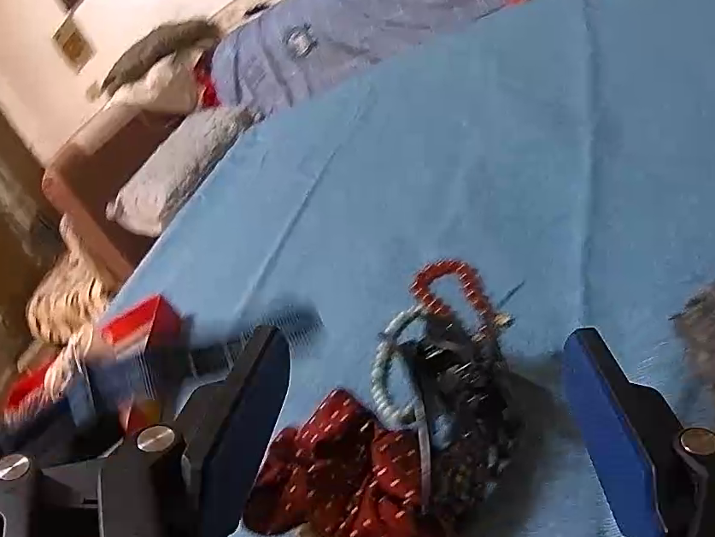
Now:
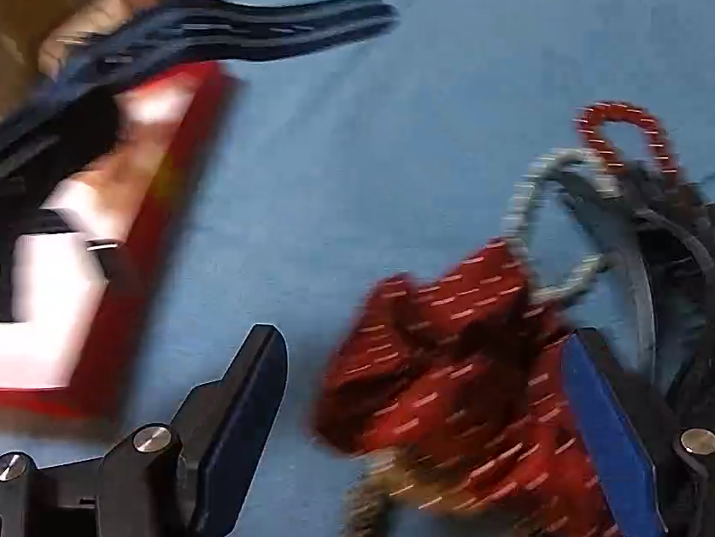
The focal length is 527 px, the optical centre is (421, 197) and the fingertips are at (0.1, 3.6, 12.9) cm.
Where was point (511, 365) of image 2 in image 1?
[352, 463]
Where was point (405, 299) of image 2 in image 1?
[291, 438]
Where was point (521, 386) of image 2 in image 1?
[361, 476]
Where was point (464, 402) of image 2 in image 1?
[312, 485]
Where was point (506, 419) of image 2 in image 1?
[348, 495]
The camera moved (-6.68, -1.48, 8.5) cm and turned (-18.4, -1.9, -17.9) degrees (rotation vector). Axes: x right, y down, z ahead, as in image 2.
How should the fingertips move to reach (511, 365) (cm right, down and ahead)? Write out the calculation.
Same point in image 1: (352, 463)
Lens distortion: too large to triangulate
Depth ≈ 12.6 cm
Right of the camera ≈ 2.3 cm
Down from the camera ≈ 4.2 cm
From the fingertips = (right, down, depth) − fingertips = (2.3, 4.2, 12.6) − (0.1, 3.6, 12.9) = (2.2, 0.6, -0.3) cm
Between the fingers? maybe
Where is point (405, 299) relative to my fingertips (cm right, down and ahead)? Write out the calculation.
Same point in image 1: (291, 438)
Lens distortion: too large to triangulate
Depth ≈ 14.4 cm
Right of the camera = (x − centre x) × depth / focal length = (405 − 421) × 14.4 / 527 = -0.4 cm
Down from the camera = (y − centre y) × depth / focal length = (299 − 197) × 14.4 / 527 = 2.8 cm
From the fingertips = (right, down, depth) − fingertips = (-0.4, 2.8, 14.4) − (0.1, 3.6, 12.9) = (-0.5, -0.8, 1.5) cm
Between the fingers? no
